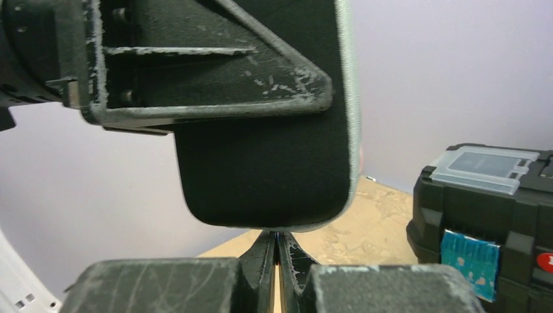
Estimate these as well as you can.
- depth of the spot at pixel 236,197
In cm, please. Answer in a sentence.
- The photo places the spot at pixel 236,197 at a depth of 12.2 centimeters.
- How distant is the spot at pixel 467,72 from the spot at pixel 346,139? In cm, please. Answer in a sentence.
- In the real scene, the spot at pixel 346,139 and the spot at pixel 467,72 are separated by 57.8 centimeters, point to point.
- What's the distance from my viewpoint to the spot at pixel 87,16? In cm, please. Answer in a sentence.
- Along the camera's viewing axis, the spot at pixel 87,16 is 10.0 centimeters out.
- How much extra distance from the camera does the spot at pixel 120,178 have compared with the spot at pixel 228,89? In cm, please. Answer in a sentence.
- Measured from the camera, the spot at pixel 120,178 sits behind the spot at pixel 228,89 by 50.8 centimeters.
- Estimate the true distance between the spot at pixel 417,46 and the spot at pixel 228,89. In cm, please. Answer in a sentence.
- The segment joining the spot at pixel 417,46 and the spot at pixel 228,89 has a length of 64.6 centimeters.
- Which is more close to camera, the spot at pixel 346,139 or the spot at pixel 417,46? Answer in a sentence.
- Of the spot at pixel 417,46 and the spot at pixel 346,139, the one nearer the lens is the spot at pixel 346,139.
- camera to the spot at pixel 467,72 distance pls
In cm, please. Answer in a sentence.
- The range from the camera to the spot at pixel 467,72 is 55.1 centimeters.
- Distance between the spot at pixel 236,197 and the spot at pixel 120,178 please
In cm, please. Answer in a sentence.
- Between the spot at pixel 236,197 and the spot at pixel 120,178, the distance is 60.3 centimeters.
